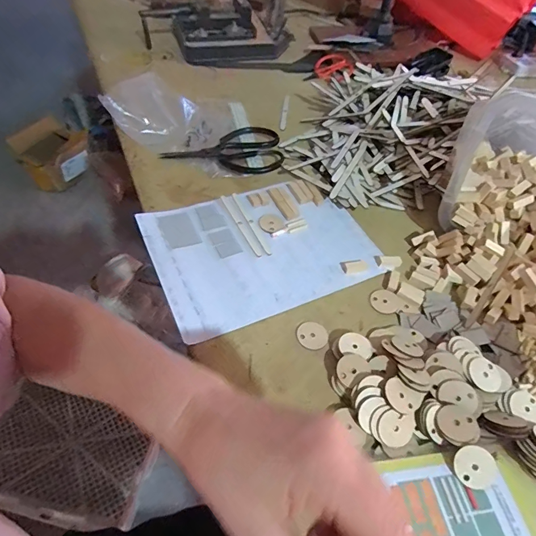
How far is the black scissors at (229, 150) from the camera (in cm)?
61.2
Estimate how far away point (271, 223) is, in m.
0.52
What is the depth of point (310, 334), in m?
0.42
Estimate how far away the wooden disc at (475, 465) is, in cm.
33.2
